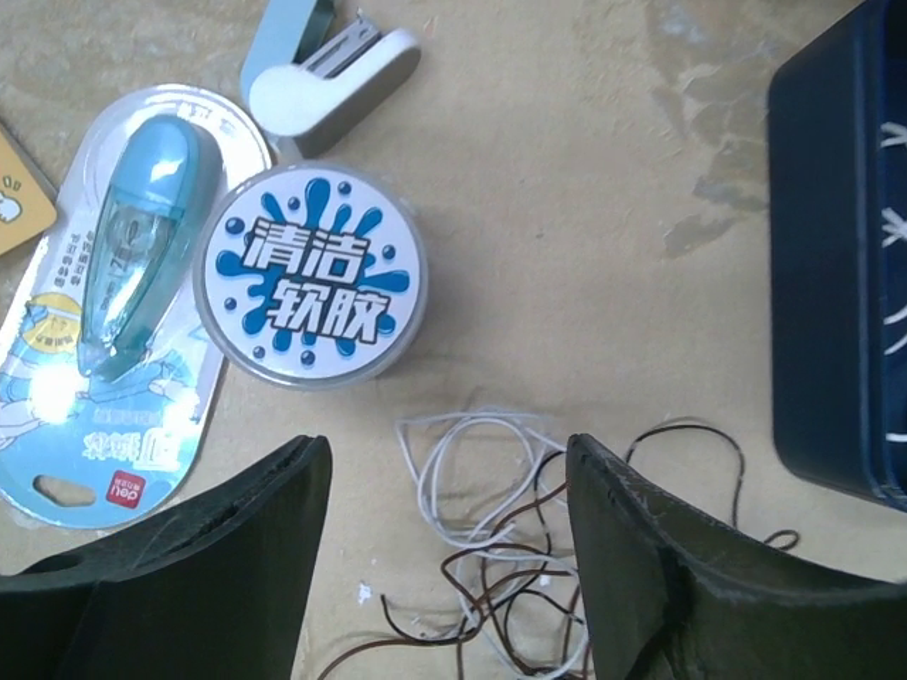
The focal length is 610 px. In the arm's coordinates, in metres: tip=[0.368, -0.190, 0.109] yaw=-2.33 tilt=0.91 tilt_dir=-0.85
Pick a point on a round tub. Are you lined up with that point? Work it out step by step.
Round tub: at (309, 276)
Going straight down, the gripper lands at: (429, 427)
Gap right in the picture ≈ -0.037 m
Gap up in the picture ≈ 0.045 m
Picture right, in the arm's axes = (cos(yaw), sin(yaw)) = (cos(-2.33), sin(-2.33)) = (-0.688, -0.725)
Picture up, in the arm's axes = (-sin(yaw), cos(yaw)) = (0.725, -0.688)
Move = gap right × picture right + gap up × picture up = -0.037 × (-0.688, -0.725) + 0.045 × (0.725, -0.688) = (0.058, -0.004) m
New position = tip + move = (0.368, -0.190) + (0.058, -0.004) = (0.426, -0.194) m
Length of the move = √(0.058² + (-0.004)²) = 0.058 m
Lined up (within 0.02 m)? 0.058 ≥ 0.02, so no
